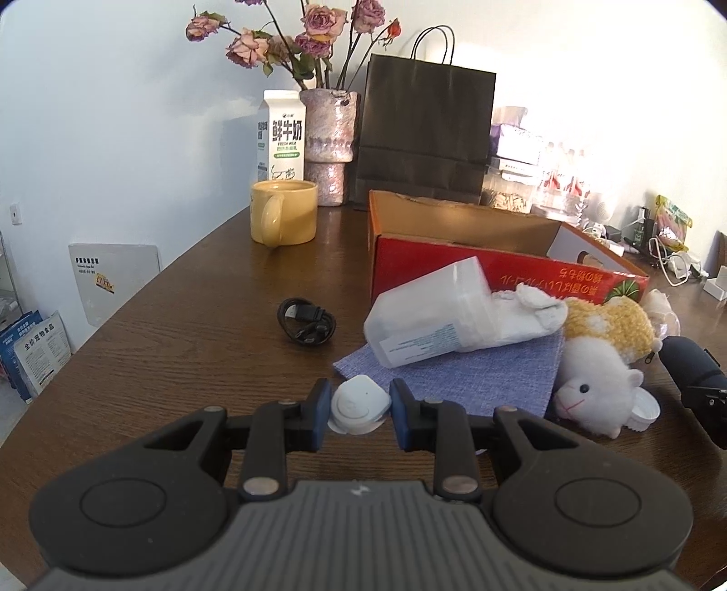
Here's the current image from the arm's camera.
measured distance the spot at pixel column 145, row 234 to the spot at pixel column 271, row 322 (inches):
31.2
measured distance the spot at pixel column 643, row 236 to the spot at pixel column 362, row 333 (inches):
36.2
measured distance the spot at pixel column 589, row 287 to the spot at pixel column 238, row 101 (inches):
30.9
the spot at pixel column 238, row 101 distance from lens (inches):
25.9
the spot at pixel column 362, row 333 depth estimate (inches):
11.0
more remote of the spot at pixel column 643, row 236 and the spot at pixel column 589, row 287:
spot at pixel column 643, row 236
farther from camera (the spot at pixel column 471, row 376 vs the spot at pixel column 271, row 322):
spot at pixel column 271, row 322
